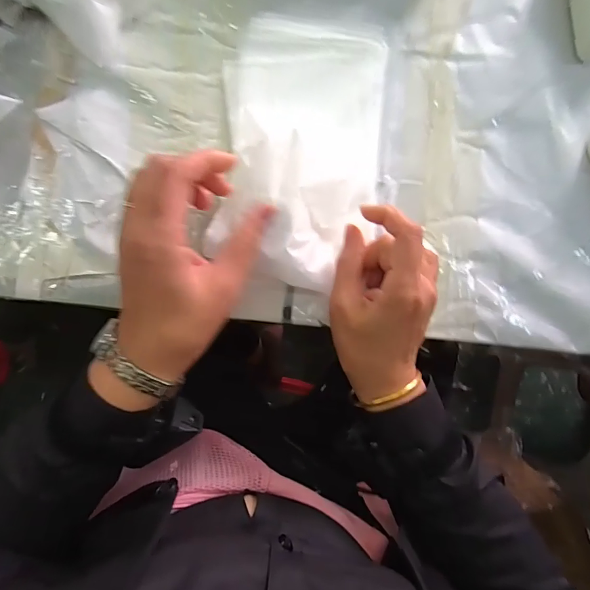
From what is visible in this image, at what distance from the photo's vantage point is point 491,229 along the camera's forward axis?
1.188 ft

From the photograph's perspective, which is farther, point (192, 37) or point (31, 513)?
point (192, 37)

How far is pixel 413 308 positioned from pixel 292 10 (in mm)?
286

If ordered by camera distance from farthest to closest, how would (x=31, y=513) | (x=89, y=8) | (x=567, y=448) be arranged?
1. (x=567, y=448)
2. (x=89, y=8)
3. (x=31, y=513)

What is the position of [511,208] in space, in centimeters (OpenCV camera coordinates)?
(19.7, -7.7, 36.4)

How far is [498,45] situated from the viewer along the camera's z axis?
373 mm

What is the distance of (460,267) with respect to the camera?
0.358 meters

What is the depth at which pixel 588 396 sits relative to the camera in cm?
87.1

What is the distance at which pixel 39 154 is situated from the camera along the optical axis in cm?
35.6

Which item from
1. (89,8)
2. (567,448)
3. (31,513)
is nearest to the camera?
(31,513)

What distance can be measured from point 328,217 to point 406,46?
17.5 cm

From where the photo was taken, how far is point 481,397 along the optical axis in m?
1.012

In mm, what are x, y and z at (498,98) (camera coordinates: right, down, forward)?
(185, -177, 369)

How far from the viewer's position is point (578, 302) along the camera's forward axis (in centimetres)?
34.9

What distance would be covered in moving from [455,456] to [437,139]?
0.271 metres

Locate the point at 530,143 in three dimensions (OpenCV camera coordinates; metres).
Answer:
(0.213, -0.135, 0.364)

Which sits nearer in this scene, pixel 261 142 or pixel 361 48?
pixel 261 142

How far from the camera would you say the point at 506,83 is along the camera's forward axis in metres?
0.370

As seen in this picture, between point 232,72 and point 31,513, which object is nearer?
point 31,513

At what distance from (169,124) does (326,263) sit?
17.9cm

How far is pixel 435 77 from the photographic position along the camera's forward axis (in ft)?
1.219

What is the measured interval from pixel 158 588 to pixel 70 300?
0.231 meters

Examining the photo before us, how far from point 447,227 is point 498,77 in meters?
0.146
